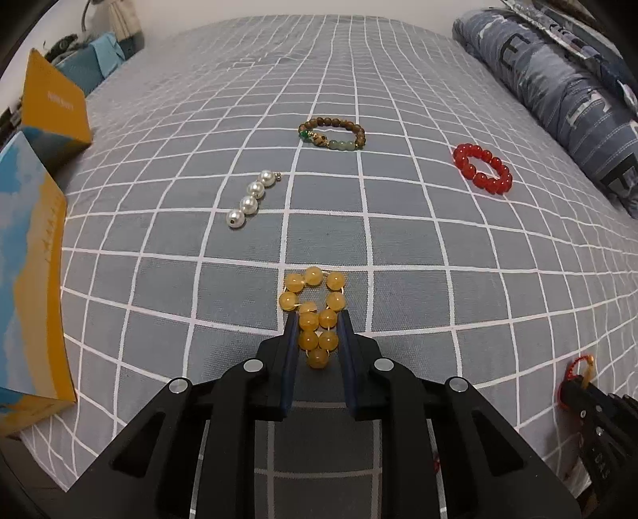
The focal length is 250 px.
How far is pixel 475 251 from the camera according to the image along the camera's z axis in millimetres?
145

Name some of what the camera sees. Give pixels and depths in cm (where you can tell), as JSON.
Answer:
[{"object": "yellow bead bracelet", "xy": [314, 303]}, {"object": "bed", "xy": [398, 223], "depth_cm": 15.2}]

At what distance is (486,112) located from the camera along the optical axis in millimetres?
306

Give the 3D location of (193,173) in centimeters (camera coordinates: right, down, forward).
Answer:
(-10.2, -7.4, 17.4)

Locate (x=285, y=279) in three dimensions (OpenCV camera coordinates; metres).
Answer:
(-0.017, 0.009, 0.131)

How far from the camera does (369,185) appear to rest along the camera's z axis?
168mm

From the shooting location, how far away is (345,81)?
30.3cm

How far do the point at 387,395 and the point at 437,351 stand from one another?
0.065 metres

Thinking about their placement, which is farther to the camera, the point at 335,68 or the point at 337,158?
the point at 335,68

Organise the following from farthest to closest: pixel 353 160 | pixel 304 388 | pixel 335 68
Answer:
pixel 335 68 → pixel 353 160 → pixel 304 388

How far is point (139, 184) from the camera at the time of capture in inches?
6.70

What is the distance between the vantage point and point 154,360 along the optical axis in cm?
10.8

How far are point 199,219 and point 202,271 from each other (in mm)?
40

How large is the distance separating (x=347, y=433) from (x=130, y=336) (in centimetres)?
13.4

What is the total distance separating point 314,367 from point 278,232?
8.0 centimetres

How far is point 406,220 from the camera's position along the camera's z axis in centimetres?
15.4

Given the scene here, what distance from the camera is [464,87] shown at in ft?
1.227

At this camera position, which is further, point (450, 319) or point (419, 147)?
point (419, 147)
